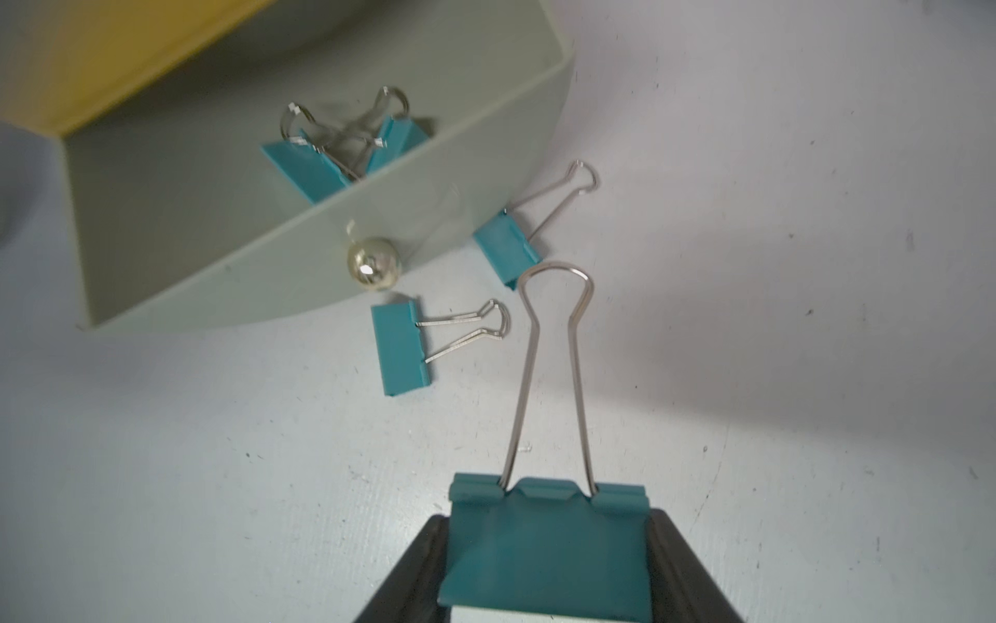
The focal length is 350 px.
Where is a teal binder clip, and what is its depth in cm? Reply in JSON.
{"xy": [506, 247], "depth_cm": 18.9}
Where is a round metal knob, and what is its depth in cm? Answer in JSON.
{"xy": [371, 256], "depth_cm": 14.5}
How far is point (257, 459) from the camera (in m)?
0.222
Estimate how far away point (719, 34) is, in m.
0.191
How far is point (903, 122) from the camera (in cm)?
16.9
